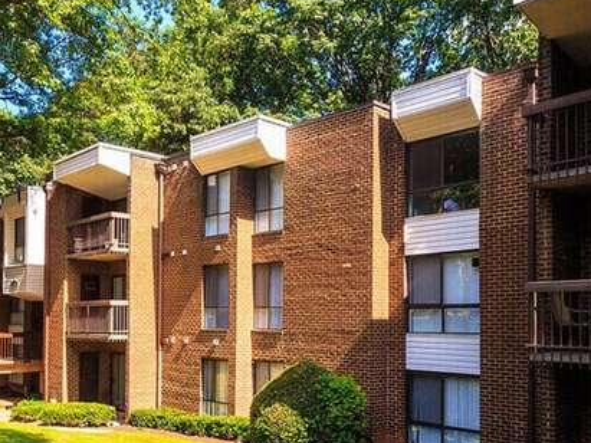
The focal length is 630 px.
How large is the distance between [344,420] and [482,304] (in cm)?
371

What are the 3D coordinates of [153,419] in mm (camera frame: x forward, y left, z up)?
(18448, 4180, -5813)

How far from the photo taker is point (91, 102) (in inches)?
817

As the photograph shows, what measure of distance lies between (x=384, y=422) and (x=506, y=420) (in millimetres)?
2976

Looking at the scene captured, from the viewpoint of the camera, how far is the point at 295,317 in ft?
53.4

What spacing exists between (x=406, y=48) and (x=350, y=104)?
11.6ft

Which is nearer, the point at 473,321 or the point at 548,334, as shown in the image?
the point at 548,334

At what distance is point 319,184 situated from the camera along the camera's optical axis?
16096mm

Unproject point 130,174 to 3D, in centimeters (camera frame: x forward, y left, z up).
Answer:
(2055, 533, 150)

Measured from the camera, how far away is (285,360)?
16485mm

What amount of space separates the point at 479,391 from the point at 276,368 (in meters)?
6.01

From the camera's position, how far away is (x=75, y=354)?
73.1ft

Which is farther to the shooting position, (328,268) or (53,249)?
(53,249)

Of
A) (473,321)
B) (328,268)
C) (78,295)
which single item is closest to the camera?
(473,321)

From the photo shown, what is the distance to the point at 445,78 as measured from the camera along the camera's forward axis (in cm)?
1320

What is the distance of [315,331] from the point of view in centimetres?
1569

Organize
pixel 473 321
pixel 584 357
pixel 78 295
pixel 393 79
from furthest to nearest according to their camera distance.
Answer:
pixel 393 79, pixel 78 295, pixel 473 321, pixel 584 357

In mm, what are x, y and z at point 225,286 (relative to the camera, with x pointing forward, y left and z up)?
(18514, 2063, -1924)

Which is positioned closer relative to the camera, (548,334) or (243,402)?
(548,334)

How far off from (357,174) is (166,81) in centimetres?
1423

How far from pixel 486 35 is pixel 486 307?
52.0 ft

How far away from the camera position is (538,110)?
9634 millimetres

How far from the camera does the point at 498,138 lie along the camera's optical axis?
12.8 meters
